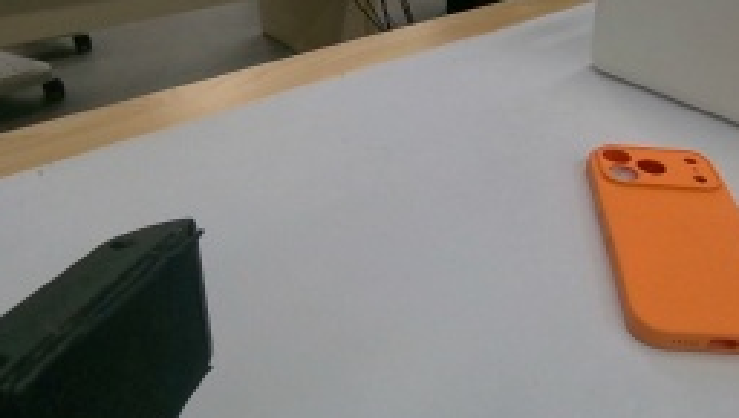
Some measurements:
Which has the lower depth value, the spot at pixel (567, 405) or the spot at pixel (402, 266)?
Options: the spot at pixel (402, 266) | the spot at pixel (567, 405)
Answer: the spot at pixel (567, 405)
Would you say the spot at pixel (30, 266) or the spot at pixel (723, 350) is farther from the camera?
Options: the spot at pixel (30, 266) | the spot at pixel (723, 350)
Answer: the spot at pixel (30, 266)
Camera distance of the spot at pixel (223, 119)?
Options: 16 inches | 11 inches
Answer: 16 inches
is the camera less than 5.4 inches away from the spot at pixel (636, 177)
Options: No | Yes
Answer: No
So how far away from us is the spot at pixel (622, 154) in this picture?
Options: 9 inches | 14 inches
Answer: 14 inches
